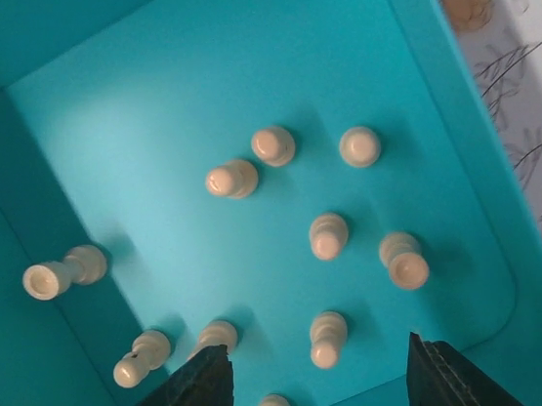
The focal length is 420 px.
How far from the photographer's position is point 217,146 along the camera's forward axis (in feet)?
0.577

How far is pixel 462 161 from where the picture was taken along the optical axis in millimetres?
157

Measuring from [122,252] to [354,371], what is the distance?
0.371ft

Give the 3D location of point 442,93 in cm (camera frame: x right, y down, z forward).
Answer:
(5.9, -3.8, 13.9)

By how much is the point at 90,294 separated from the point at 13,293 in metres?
0.028

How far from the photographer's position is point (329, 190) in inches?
6.67

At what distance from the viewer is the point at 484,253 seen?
0.160 meters

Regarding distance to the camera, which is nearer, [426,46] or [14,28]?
[426,46]

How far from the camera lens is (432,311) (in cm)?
16.7

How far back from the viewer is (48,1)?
5.75 inches

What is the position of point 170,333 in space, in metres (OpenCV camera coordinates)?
(-0.044, 0.058, 0.190)

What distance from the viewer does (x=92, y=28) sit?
17.5cm

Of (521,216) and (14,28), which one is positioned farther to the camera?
(14,28)

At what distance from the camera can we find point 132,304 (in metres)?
0.192

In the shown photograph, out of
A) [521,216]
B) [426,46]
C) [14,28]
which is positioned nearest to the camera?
[521,216]

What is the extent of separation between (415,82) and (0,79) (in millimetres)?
165

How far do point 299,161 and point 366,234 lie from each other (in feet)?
0.133

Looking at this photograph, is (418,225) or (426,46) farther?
(418,225)

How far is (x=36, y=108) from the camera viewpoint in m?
0.188

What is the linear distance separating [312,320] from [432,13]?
12.5 cm

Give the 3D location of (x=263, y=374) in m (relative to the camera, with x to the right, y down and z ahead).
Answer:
(-0.003, 0.076, 0.184)

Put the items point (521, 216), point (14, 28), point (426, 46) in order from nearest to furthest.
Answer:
1. point (521, 216)
2. point (426, 46)
3. point (14, 28)

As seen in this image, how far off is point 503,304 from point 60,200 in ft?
0.633
